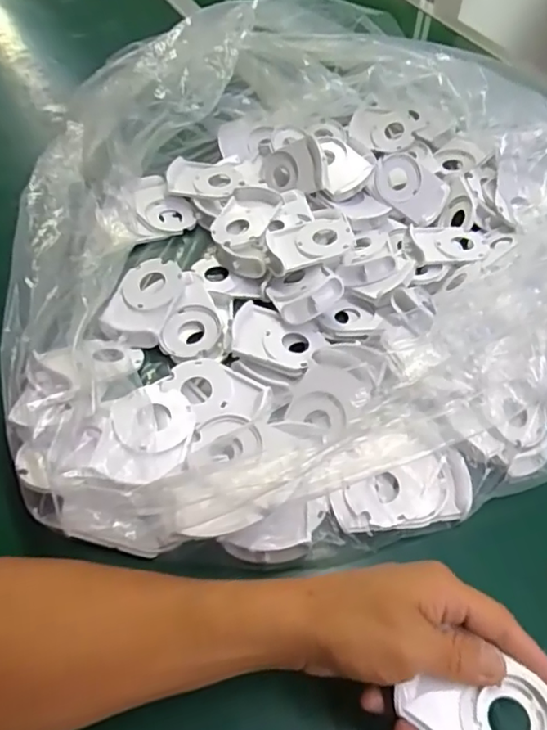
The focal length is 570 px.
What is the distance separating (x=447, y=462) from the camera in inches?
15.95

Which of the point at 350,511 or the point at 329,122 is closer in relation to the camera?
the point at 350,511

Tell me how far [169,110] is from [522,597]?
497 millimetres

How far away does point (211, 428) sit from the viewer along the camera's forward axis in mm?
419

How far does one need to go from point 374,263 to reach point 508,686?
1.110ft

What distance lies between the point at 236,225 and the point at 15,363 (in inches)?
9.68

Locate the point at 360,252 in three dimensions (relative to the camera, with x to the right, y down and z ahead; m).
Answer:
(0.088, -0.112, 0.537)

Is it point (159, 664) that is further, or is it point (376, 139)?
point (376, 139)

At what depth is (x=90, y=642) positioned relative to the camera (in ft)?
1.014

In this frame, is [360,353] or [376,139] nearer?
[360,353]

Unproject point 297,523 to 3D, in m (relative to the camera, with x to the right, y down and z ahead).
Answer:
(0.020, 0.102, 0.387)

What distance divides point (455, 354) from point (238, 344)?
174 millimetres

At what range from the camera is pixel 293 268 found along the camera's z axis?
507mm

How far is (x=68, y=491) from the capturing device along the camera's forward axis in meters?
0.389

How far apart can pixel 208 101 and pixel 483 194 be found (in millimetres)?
302

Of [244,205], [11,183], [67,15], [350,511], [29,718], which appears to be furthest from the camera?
[67,15]

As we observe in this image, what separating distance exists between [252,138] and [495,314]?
15.61 inches

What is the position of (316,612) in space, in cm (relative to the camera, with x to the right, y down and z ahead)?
(2.6, 12.9, 31.0)

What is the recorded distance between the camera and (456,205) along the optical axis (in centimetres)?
59.0

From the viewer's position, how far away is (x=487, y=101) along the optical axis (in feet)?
1.826

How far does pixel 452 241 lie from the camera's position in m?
0.563

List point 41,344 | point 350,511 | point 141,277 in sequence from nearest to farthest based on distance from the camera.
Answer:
point 350,511, point 41,344, point 141,277

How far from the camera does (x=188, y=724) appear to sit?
0.340 meters
